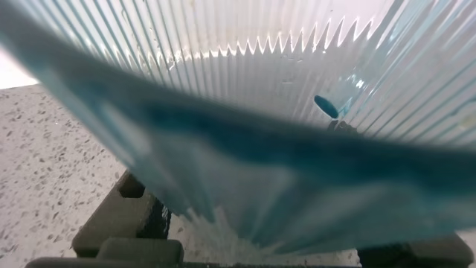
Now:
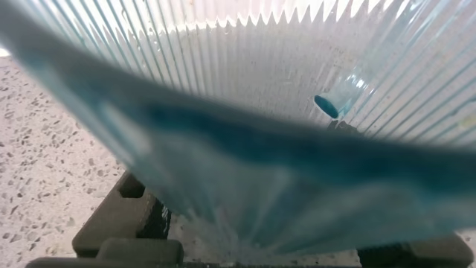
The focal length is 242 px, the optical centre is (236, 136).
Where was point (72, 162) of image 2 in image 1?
[101, 176]
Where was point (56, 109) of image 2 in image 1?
[86, 130]
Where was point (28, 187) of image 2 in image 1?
[66, 197]
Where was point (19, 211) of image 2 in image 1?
[60, 216]
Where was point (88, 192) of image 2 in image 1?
hidden
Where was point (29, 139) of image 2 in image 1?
[64, 156]
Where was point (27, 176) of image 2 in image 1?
[64, 187]
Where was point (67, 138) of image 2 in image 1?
[96, 154]
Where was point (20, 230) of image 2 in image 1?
[61, 232]
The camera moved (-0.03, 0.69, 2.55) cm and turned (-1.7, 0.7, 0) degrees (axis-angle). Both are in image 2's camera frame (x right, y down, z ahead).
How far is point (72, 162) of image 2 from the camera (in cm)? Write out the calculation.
Same point in image 1: (101, 176)
Lens distortion: small
Corrected for the turn = (101, 176) rotated by (1.7, -0.7, 0) degrees = (98, 169)
Parallax in x = 98 - 72 = 26 px
Pixels from centre = 98 - 236 = -138 px
Depth = (focal length · move right - pixels from centre · move ahead) / parallax = (242 · (-0.03) - (-138) · 2.55) / 26 = (-7.26 - (-351.9)) / 26 = 344.64 / 26 = 13.3 cm
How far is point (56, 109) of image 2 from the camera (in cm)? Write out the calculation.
Same point in image 1: (86, 130)
Lens distortion: small
Corrected for the turn = (86, 130) rotated by (1.7, -0.7, 0) degrees = (82, 123)
Parallax in x = 82 - 56 = 26 px
Pixels from centre = 82 - 236 = -154 px
Depth = (focal length · move right - pixels from centre · move ahead) / parallax = (242 · (-0.03) - (-154) · 2.55) / 26 = (-7.26 - (-392.7)) / 26 = 385.44 / 26 = 14.8 cm
